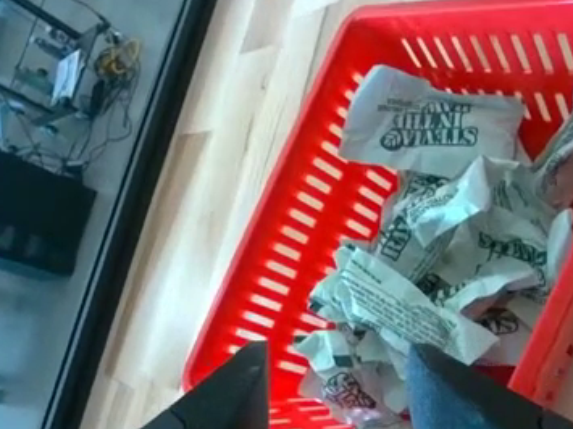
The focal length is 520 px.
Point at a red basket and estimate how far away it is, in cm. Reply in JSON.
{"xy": [510, 42], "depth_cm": 15.2}
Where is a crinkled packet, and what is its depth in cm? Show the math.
Position in the image: (422, 129)
Edge pixels: (350, 108), (515, 145)
Size in the image = sqrt((515 - 350)**2 + (145 - 108)**2) = 169 px
Real size ~ 5.7 cm
Depth = focal length * real size / size in the image = 520 * 5.7 / 169 = 17.5 cm
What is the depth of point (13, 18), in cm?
343.2
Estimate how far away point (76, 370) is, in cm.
34.5
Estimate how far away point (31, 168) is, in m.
2.359
